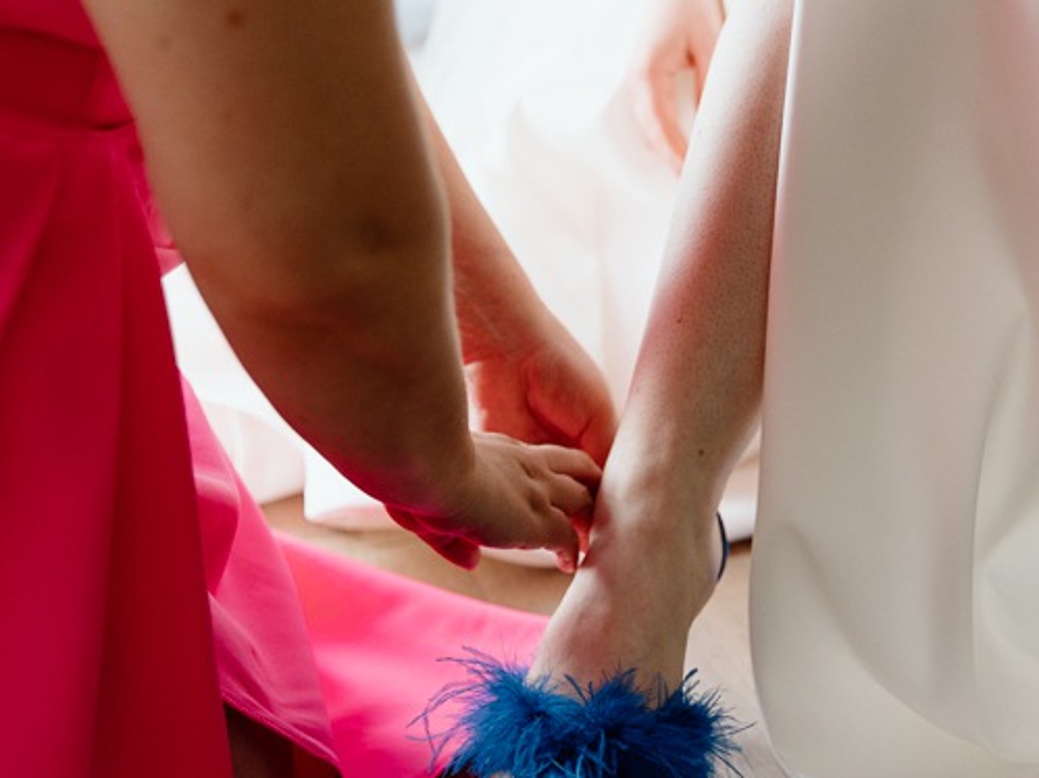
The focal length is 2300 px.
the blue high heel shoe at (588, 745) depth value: 126 cm
